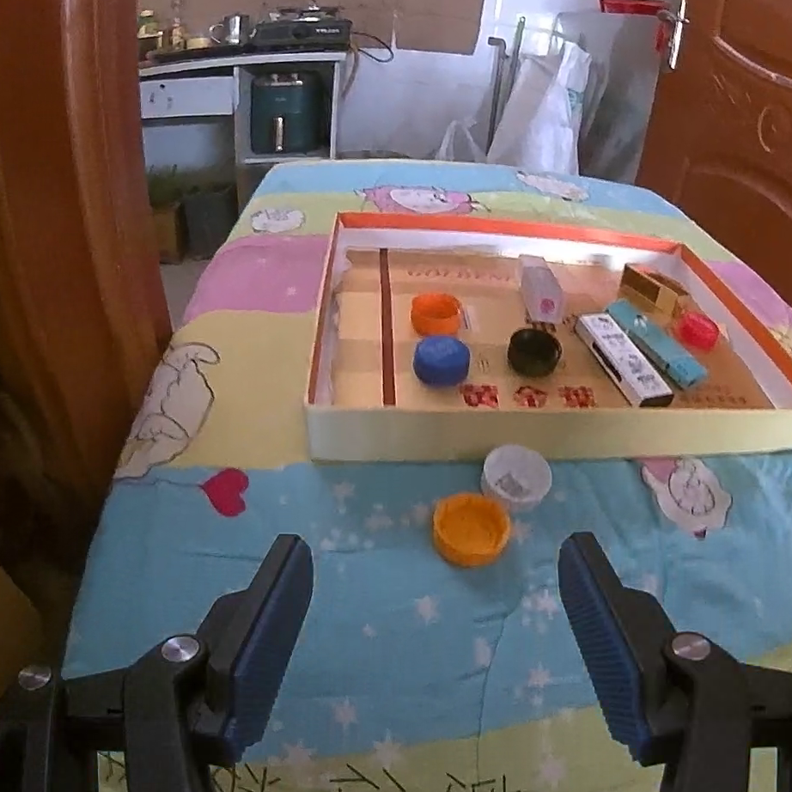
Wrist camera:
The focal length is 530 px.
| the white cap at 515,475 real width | 3.2 cm. |
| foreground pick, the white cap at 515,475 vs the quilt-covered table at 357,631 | The quilt-covered table. |
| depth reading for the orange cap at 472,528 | 20.5 cm. |
